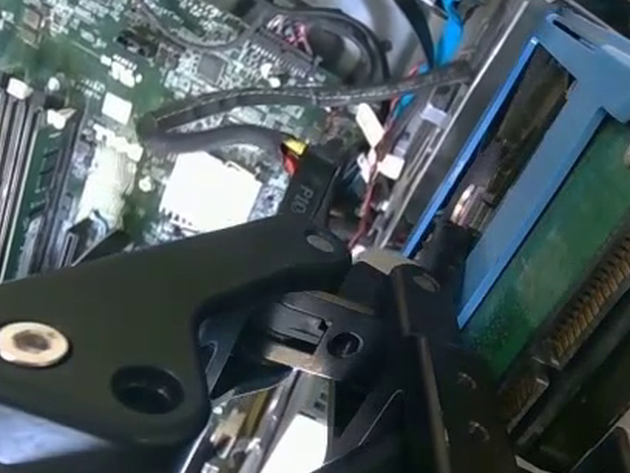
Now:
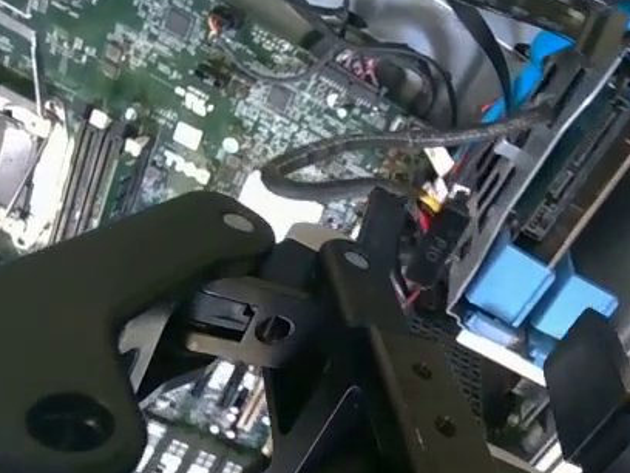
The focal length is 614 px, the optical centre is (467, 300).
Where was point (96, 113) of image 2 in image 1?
[14, 82]
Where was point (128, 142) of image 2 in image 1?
[51, 114]
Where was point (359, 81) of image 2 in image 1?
[291, 48]
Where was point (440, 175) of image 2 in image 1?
[373, 145]
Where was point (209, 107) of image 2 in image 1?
[137, 77]
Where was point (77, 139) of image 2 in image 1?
[0, 111]
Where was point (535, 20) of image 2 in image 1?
out of view
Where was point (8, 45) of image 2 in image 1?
out of view
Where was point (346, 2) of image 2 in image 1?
out of view
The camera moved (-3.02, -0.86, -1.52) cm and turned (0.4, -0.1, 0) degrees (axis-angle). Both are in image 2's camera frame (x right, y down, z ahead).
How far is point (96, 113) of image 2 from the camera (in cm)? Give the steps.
Match in image 1: (14, 82)
Lens distortion: too large to triangulate
Depth ≈ 31.6 cm
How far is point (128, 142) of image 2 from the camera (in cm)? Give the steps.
Match in image 1: (51, 114)
Lens distortion: too large to triangulate
Depth ≈ 32.2 cm
